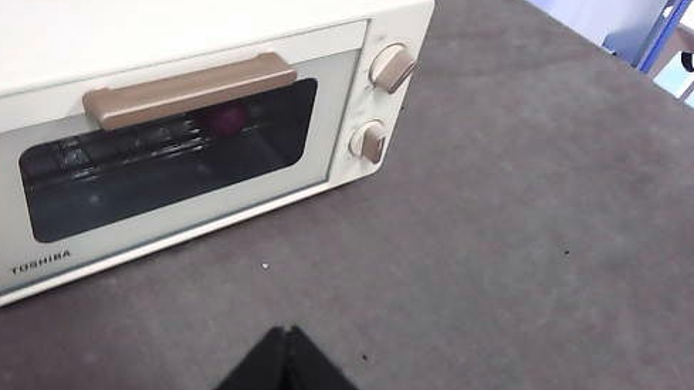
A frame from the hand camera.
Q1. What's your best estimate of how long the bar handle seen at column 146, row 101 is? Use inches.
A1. The longest side of the bar handle seen at column 146, row 101 is approximately 5 in.

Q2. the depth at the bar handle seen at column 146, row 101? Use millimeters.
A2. The range from the camera to the bar handle seen at column 146, row 101 is 378 mm.

